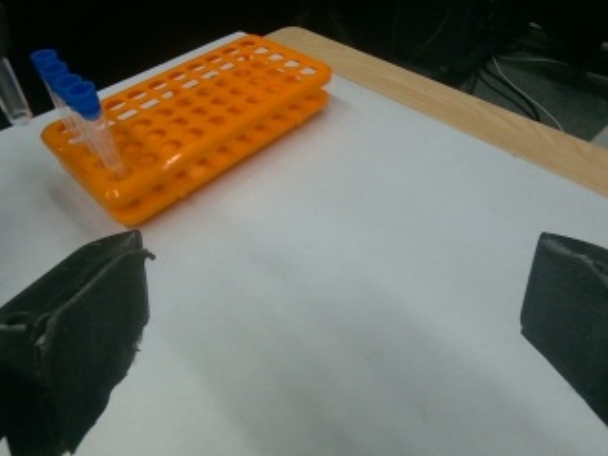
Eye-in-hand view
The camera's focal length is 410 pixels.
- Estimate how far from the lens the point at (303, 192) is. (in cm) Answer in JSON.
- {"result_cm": 35}
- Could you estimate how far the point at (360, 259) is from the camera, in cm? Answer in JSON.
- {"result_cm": 30}
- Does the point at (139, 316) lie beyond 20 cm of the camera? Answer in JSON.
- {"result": false}
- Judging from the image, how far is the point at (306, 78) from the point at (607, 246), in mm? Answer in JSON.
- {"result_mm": 276}
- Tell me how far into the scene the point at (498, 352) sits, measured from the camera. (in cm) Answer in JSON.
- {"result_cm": 25}
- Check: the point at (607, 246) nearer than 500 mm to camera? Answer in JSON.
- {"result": true}
